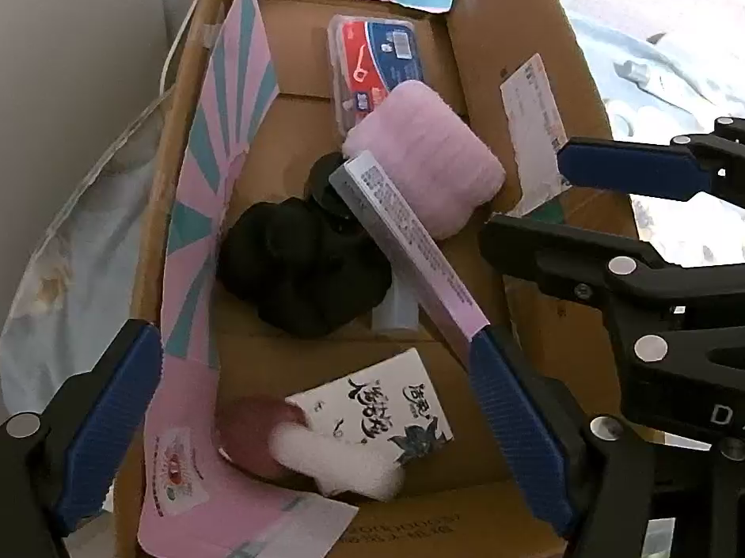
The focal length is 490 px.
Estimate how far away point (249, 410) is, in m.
0.172
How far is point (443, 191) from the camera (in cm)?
19.7
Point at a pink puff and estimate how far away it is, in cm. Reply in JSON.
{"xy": [437, 161], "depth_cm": 19.3}
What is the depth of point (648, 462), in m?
0.057
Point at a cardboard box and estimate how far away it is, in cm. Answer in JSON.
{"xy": [459, 522], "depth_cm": 14.4}
